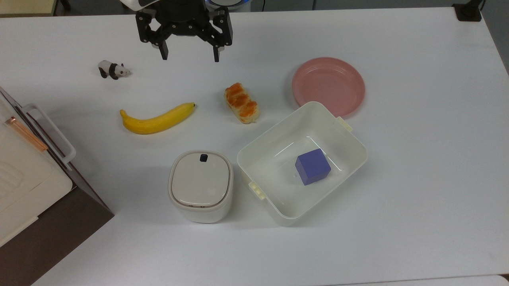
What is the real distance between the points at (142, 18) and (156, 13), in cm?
2.5
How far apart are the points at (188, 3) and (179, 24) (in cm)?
6.7
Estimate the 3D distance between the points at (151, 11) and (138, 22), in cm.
2.7
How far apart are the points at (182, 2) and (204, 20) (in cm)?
6.4
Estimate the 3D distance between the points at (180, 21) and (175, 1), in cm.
3.5
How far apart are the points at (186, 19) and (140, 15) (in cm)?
8.1
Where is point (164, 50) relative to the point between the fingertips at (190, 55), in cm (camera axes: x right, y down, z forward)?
-4.3, -0.5, -1.7
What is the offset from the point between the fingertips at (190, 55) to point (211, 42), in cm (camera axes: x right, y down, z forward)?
4.4, -1.0, -5.0
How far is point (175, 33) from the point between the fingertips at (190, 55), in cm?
6.9
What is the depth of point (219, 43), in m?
0.595
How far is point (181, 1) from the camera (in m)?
0.487
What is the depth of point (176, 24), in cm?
55.2
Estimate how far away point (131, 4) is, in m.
0.436
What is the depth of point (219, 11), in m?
0.553
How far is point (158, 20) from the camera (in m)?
0.551
